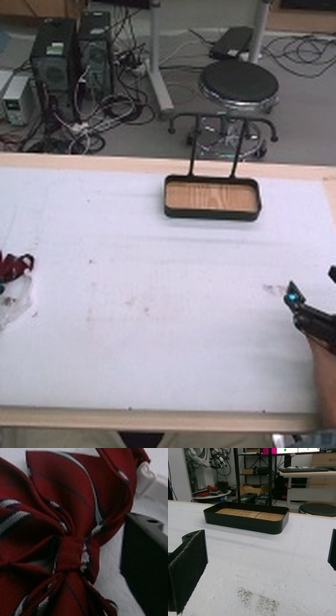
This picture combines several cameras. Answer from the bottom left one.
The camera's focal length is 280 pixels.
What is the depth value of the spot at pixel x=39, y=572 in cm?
I'd say 9.4 cm.

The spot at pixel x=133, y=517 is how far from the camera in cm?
Somewhere near 9.7 cm.

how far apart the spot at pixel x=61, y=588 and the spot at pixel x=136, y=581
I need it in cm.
approx 2.4 cm

